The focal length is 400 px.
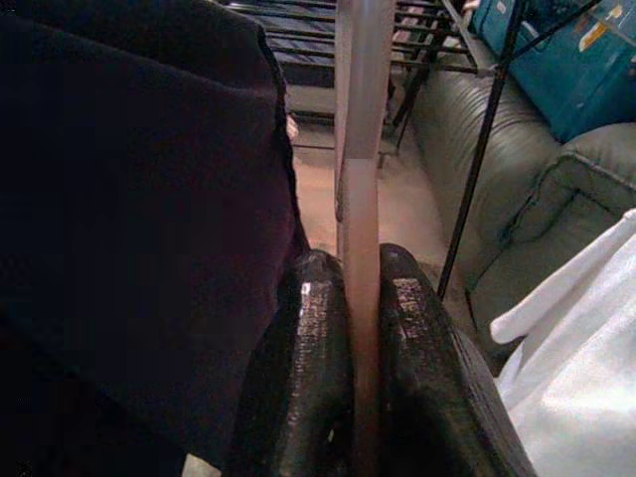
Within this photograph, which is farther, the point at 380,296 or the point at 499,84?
the point at 499,84

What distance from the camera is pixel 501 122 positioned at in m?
0.804

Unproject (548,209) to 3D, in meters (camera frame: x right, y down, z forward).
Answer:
(0.380, -0.040, 0.668)

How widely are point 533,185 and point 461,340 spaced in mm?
724

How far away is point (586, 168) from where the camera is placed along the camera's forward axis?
58.4 cm

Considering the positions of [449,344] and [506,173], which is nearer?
[449,344]

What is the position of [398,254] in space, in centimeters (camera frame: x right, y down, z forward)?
(1.5, 0.4, 7.7)

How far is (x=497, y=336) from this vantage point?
61.2cm

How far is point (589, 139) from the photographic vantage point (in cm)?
59.5

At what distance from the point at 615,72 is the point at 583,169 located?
0.512ft

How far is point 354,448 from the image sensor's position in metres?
0.065

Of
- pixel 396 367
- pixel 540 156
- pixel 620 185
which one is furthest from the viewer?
pixel 540 156

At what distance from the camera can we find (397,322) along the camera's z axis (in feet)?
0.213

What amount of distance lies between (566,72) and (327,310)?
2.707 feet

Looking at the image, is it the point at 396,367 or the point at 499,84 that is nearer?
the point at 396,367

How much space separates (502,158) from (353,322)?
2.574 feet

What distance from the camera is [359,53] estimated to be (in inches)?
2.69

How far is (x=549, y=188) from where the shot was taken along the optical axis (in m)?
0.659

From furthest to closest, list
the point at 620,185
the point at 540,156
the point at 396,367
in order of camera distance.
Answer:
the point at 540,156, the point at 620,185, the point at 396,367

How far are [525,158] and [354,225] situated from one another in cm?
74.9

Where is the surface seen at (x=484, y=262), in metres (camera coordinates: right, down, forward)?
(0.349, 0.062, 0.850)

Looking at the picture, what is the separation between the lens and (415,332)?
63 mm

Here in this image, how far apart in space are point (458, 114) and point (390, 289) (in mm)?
962
